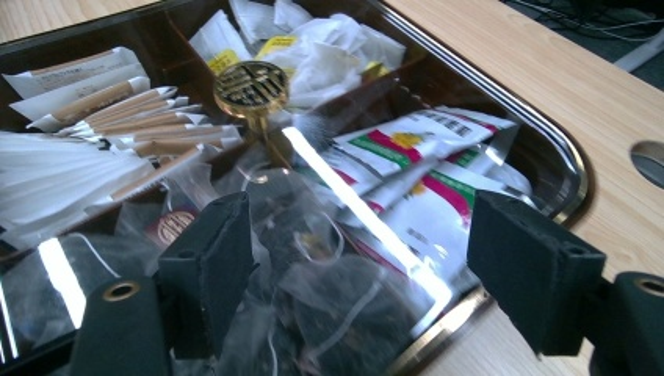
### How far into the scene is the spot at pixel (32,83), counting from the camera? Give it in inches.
About 7.6 inches from the camera.

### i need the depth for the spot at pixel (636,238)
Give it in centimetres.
About 21.6 centimetres from the camera.

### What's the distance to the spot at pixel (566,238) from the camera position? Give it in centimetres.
I'd say 7.1 centimetres.

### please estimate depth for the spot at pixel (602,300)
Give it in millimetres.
Looks like 65 millimetres.

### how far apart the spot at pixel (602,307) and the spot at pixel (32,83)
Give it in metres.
I get 0.269 metres.

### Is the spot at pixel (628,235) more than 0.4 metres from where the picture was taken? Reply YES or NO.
NO

